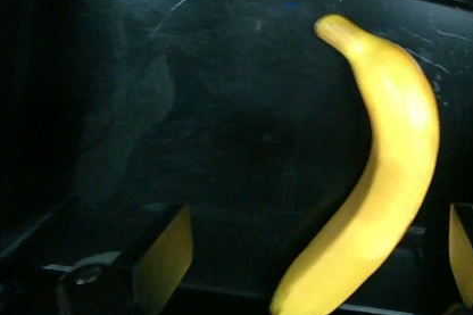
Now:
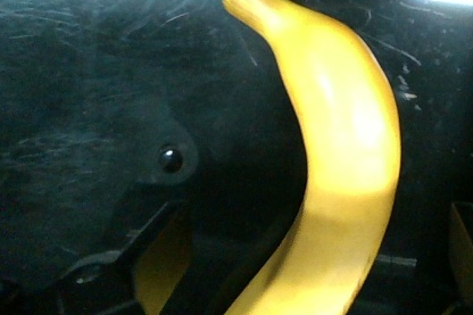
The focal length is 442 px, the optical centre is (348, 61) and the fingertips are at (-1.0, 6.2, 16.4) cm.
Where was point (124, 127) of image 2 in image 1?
[239, 116]
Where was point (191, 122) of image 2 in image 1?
[285, 112]
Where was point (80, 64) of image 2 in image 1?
[210, 71]
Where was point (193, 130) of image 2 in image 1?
[287, 118]
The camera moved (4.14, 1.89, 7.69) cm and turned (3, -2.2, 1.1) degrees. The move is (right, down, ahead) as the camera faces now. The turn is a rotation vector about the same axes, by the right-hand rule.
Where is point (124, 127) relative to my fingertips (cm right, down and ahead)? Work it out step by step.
Same point in image 1: (239, 116)
Lens distortion: small
Corrected for the turn = (239, 116) rotated by (-3, 2.2, -1.1) degrees = (257, 141)
Parallax in x = 257 − 124 = 133 px
Pixels from centre = 257 − 348 = -91 px
Depth = (focal length × move right − pixels from centre × move ahead) / parallax = (442 × 4.14 − (-91) × 7.69) / 133 = (1829.88 − (-699.79)) / 133 = 2529.67 / 133 = 19.0 cm
Right of the camera = (x − centre x) × depth / focal length = (124 − 348) × 19.0 / 442 = -9.6 cm
Down from the camera = (y − centre y) × depth / focal length = (127 − 61) × 19.0 / 442 = 2.8 cm
From the fingertips = (right, down, depth) − fingertips = (-9.6, 2.8, 19.0) − (-1.0, 6.2, 16.4) = (-8.6, -3.4, 2.6) cm
Would closing now pinch that exact spot? no
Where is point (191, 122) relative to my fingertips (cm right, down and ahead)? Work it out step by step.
Same point in image 1: (285, 112)
Lens distortion: small
Corrected for the turn = (285, 112) rotated by (-3, 2.2, -1.1) degrees = (303, 136)
Parallax in x = 303 − 191 = 112 px
Pixels from centre = 303 − 348 = -45 px
Depth = (focal length × move right − pixels from centre × move ahead) / parallax = (442 × 4.14 − (-45) × 7.69) / 112 = (1829.88 − (-346.05)) / 112 = 2175.93 / 112 = 19.4 cm
Right of the camera = (x − centre x) × depth / focal length = (191 − 348) × 19.4 / 442 = -6.9 cm
Down from the camera = (y − centre y) × depth / focal length = (122 − 61) × 19.4 / 442 = 2.7 cm
From the fingertips = (right, down, depth) − fingertips = (-6.9, 2.7, 19.4) − (-1.0, 6.2, 16.4) = (-5.9, -3.5, 3.0) cm
Would closing now pinch that exact spot? no
